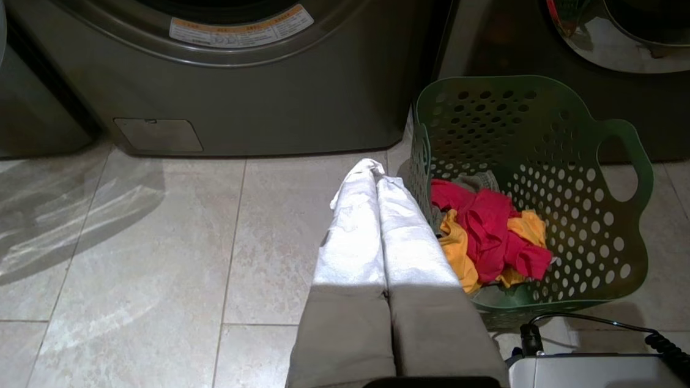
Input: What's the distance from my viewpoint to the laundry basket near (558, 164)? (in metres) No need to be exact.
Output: It's about 0.68 metres away.
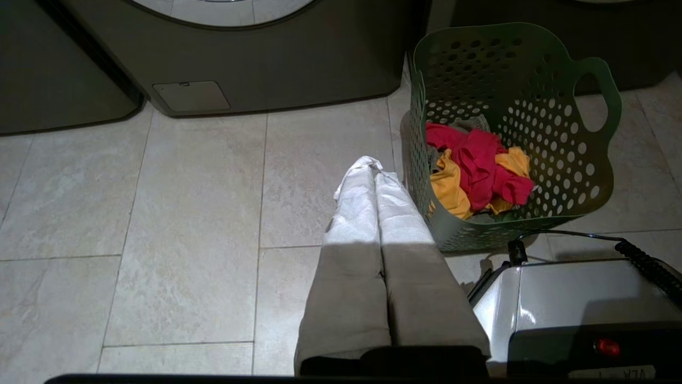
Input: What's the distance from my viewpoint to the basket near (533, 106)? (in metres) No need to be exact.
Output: It's about 0.68 metres away.
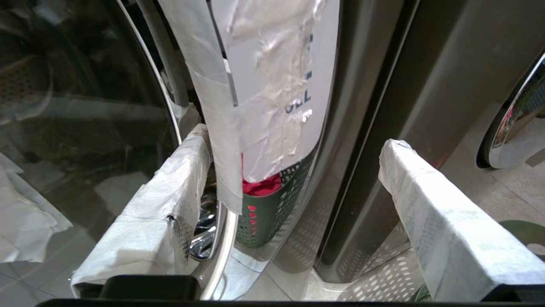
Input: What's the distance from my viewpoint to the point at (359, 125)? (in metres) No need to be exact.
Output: It's about 0.23 metres away.
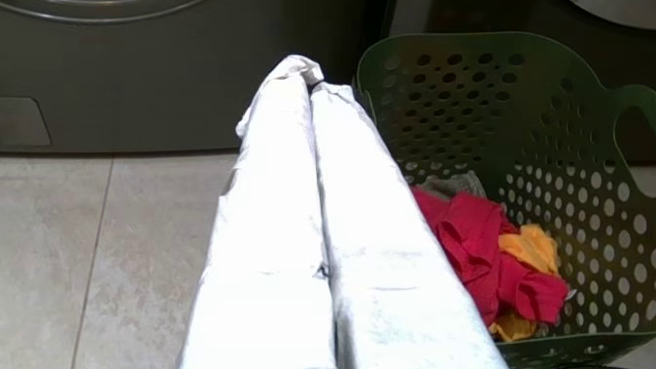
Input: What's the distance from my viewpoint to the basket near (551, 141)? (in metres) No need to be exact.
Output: It's about 0.80 metres away.
